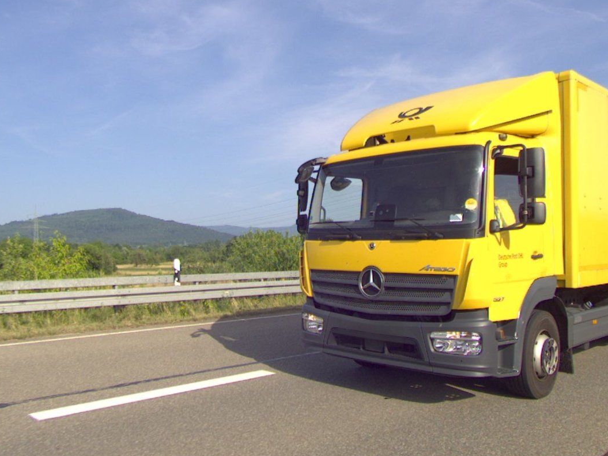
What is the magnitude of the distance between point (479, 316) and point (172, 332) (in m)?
5.75

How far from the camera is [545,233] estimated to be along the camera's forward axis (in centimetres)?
618

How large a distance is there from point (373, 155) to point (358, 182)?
0.76 meters

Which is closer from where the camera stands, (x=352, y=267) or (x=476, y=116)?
(x=476, y=116)

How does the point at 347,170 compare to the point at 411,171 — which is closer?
the point at 347,170

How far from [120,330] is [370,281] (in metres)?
5.36

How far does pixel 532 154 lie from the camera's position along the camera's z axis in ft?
18.3

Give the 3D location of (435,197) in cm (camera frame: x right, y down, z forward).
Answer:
(164, -36, 750)

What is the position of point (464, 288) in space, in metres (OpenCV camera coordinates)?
(1.48, 0.55, 5.57)

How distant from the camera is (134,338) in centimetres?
904

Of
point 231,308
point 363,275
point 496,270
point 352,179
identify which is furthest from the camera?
point 231,308

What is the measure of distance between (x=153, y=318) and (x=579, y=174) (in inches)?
304

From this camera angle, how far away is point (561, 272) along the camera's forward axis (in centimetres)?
641

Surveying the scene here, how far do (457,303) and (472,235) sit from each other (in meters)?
0.64

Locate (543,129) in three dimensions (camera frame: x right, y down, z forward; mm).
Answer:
(2519, -1000, 6467)

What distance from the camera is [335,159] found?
6.95 meters

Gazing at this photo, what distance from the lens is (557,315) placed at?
6.31 meters

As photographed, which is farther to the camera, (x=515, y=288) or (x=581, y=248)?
(x=581, y=248)

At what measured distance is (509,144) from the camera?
5768 mm

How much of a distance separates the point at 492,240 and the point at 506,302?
579mm

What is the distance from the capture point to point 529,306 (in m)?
5.89

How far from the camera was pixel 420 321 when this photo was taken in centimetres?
578

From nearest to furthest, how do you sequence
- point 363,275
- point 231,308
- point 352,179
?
point 363,275 → point 352,179 → point 231,308
